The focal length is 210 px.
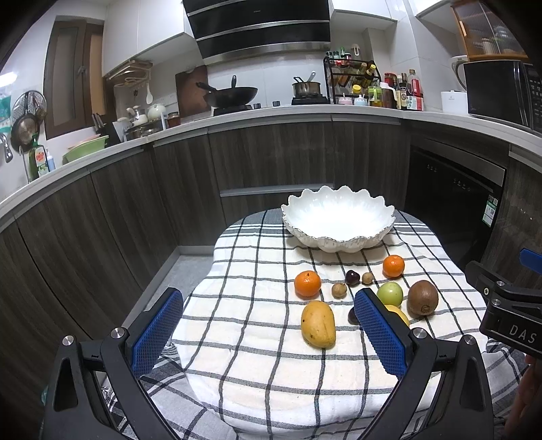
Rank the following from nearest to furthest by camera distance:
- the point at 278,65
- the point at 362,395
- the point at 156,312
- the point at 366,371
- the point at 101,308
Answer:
the point at 156,312
the point at 362,395
the point at 366,371
the point at 101,308
the point at 278,65

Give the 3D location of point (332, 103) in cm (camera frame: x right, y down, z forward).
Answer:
(39.2, -77.1, 106.3)

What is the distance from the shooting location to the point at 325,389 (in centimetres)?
19.8

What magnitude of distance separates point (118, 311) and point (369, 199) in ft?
3.60

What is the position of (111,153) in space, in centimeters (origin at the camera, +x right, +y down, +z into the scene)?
(-70.5, -34.3, 69.1)

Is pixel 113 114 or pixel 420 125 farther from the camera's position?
pixel 113 114

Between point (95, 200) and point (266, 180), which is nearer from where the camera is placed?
point (95, 200)

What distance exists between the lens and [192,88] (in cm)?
124.5

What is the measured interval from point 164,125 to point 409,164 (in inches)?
62.81

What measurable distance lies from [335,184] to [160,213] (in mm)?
1001

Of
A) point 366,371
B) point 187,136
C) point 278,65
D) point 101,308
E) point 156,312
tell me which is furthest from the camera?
point 278,65

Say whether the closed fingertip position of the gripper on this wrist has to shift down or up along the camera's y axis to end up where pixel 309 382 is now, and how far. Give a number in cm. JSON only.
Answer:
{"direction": "down", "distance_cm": 16.0}

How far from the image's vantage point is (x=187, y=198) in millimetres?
1118

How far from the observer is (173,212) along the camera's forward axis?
117.3 cm

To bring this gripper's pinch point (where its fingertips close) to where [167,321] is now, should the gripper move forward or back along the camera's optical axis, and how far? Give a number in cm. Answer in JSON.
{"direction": "back", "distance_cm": 4.8}

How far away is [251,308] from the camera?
339mm

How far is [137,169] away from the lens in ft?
2.95

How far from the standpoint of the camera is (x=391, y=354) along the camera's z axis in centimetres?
6.2

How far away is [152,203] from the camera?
1.05 m

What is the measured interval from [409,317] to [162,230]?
1248 mm

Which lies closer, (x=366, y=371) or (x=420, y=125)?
(x=366, y=371)

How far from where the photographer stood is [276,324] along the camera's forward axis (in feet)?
1.00

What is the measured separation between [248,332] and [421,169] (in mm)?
948

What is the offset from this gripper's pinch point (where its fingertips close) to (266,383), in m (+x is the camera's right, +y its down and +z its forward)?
(-0.003, 0.164, 0.085)

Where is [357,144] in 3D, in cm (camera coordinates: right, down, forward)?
(42.2, -40.6, 86.7)

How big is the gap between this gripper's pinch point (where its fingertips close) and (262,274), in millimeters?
290

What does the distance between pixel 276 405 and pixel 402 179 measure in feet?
3.60
